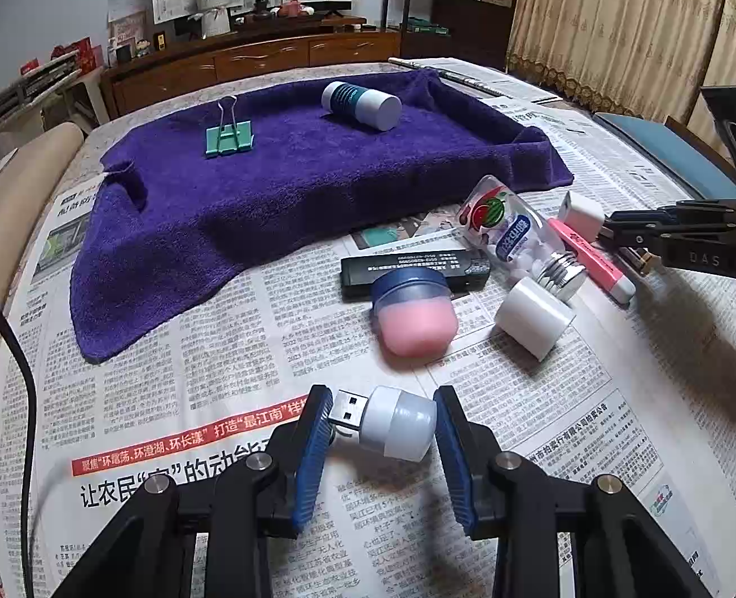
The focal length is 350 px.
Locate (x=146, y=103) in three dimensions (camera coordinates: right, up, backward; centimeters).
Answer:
(-126.7, 111.5, -144.2)

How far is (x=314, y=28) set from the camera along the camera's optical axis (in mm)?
1596

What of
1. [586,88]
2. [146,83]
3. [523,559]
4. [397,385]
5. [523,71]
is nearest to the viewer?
[523,559]

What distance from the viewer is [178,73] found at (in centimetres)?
141.6

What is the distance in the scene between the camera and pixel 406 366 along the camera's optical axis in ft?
0.49

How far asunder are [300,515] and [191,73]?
7.053 feet

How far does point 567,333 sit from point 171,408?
0.20m

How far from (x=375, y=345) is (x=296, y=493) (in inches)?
3.63

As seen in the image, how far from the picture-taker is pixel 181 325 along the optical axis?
6.20 inches

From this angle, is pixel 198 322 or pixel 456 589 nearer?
pixel 456 589

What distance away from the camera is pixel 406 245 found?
0.650ft

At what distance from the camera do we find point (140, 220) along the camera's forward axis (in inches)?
7.86

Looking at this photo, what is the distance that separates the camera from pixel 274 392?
13.9cm

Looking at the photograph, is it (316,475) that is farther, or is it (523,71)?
(523,71)

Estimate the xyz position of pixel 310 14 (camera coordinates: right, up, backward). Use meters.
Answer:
(-0.352, 1.646, -1.489)

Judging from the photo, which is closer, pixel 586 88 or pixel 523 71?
pixel 586 88

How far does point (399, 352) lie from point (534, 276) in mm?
82

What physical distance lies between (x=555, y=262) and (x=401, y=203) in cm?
9.7

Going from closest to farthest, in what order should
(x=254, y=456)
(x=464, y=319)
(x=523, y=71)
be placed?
(x=254, y=456), (x=464, y=319), (x=523, y=71)

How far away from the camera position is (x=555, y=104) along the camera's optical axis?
1.507ft

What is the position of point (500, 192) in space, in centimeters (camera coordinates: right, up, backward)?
(7.4, 6.0, -17.8)

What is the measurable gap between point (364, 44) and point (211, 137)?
2082 mm

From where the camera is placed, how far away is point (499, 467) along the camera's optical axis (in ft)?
0.23
